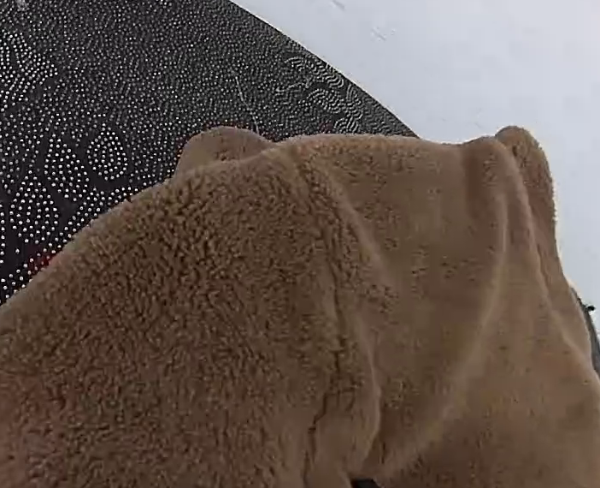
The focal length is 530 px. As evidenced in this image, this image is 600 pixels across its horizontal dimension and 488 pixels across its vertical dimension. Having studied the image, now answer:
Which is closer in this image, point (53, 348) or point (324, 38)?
point (53, 348)

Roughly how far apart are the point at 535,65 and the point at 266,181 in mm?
387

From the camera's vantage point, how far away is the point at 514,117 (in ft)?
1.420

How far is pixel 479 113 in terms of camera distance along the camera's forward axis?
42.9 centimetres

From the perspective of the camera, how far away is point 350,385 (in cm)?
10.5

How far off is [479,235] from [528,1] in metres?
0.318

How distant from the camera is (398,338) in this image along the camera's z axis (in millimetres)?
122

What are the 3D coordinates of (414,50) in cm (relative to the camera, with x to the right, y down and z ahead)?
(9.5, -15.2, 38.5)

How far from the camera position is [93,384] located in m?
0.081

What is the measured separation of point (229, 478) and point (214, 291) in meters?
0.034

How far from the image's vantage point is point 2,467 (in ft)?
0.231

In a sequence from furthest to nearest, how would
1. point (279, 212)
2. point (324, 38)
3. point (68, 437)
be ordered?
1. point (324, 38)
2. point (279, 212)
3. point (68, 437)

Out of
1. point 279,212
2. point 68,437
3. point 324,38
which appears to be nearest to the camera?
point 68,437

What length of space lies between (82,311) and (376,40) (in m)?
0.352

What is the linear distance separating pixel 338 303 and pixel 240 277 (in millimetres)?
23

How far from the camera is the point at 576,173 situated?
1.576 ft

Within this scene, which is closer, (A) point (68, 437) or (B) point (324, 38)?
(A) point (68, 437)

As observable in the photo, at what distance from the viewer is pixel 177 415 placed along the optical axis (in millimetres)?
83

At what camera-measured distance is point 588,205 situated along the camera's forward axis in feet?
1.679

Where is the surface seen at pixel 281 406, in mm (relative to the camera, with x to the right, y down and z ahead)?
(-3, 30, 93)

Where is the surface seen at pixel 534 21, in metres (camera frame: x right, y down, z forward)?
(0.198, -0.185, 0.369)

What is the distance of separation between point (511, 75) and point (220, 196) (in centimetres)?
38.6

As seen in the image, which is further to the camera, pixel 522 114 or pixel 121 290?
pixel 522 114
